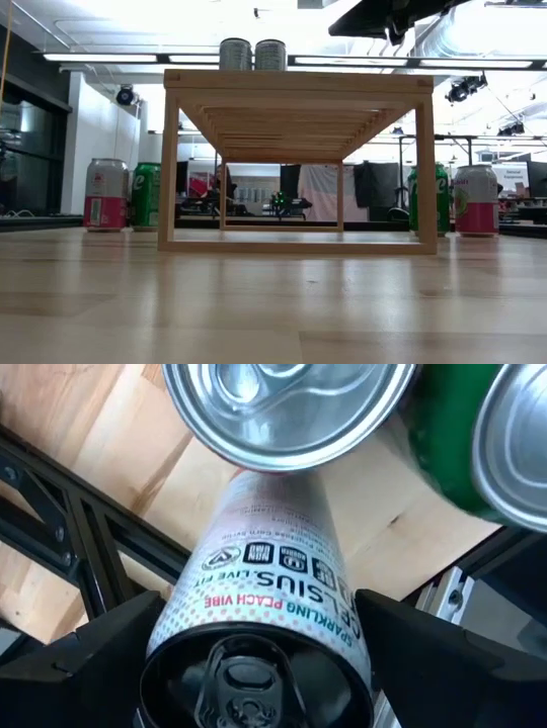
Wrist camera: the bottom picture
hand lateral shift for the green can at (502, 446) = 5cm to the right
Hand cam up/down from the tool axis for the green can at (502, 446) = up
